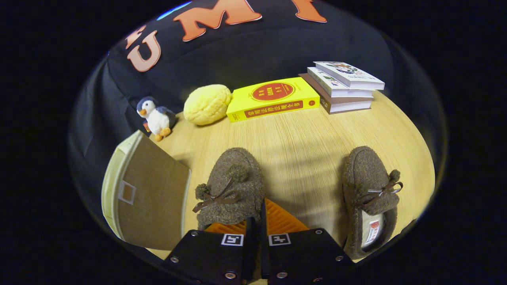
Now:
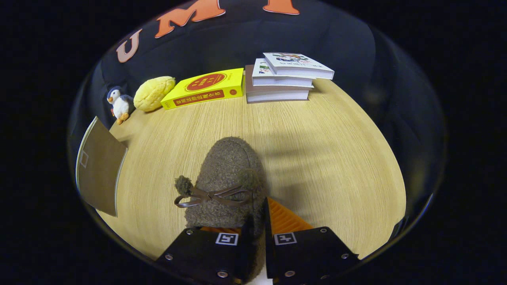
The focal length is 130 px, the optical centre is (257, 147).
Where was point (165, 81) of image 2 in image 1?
[224, 90]
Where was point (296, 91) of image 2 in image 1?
[363, 101]
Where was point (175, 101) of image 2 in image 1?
[246, 112]
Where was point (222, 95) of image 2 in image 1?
[301, 105]
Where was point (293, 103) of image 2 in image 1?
[363, 113]
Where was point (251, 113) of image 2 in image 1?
[340, 123]
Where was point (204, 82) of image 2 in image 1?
[272, 91]
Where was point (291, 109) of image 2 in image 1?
[365, 118]
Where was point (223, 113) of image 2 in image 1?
[314, 124]
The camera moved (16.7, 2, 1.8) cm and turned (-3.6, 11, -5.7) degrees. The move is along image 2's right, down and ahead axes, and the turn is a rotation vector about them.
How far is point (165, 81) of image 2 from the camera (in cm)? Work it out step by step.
Match in image 1: (224, 90)
Lens distortion: too large to triangulate
Depth ~ 30.8 cm
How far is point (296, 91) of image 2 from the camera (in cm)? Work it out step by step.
Match in image 1: (363, 101)
Lens distortion: too large to triangulate
Depth ~ 28.4 cm
